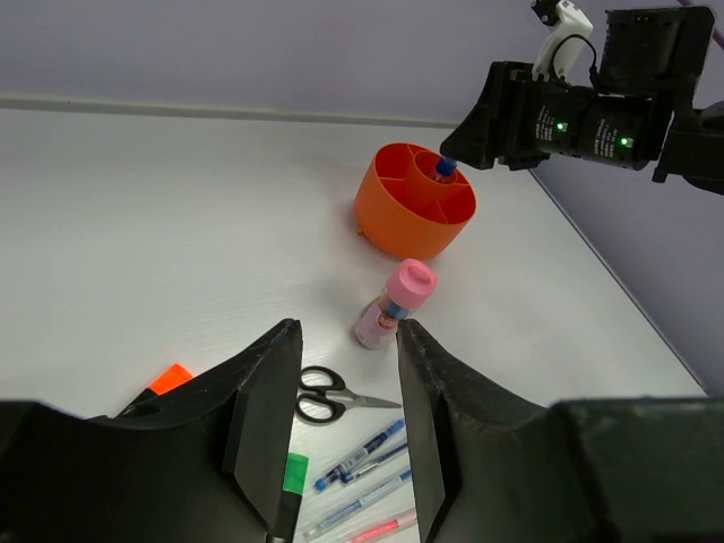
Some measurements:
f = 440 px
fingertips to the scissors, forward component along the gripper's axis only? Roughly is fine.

~11cm

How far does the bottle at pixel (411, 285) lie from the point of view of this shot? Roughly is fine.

~41cm

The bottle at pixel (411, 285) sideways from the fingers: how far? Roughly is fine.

5cm right

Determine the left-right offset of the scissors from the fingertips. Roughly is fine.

4cm left

